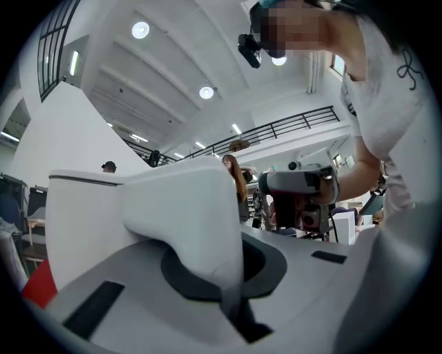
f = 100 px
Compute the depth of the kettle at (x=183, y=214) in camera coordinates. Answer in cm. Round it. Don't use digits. Six centimetres
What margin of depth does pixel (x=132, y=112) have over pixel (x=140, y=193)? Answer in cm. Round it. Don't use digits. Three hundred twenty-four centimetres
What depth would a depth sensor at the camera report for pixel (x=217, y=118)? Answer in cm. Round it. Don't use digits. Four hundred thirteen centimetres
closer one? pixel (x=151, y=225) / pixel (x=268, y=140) Pixel (x=151, y=225)
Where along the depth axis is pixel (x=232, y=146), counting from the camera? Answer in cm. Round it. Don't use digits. Four hundred twenty-nine centimetres
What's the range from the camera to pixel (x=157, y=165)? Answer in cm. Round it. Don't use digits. Four hundred seventy centimetres
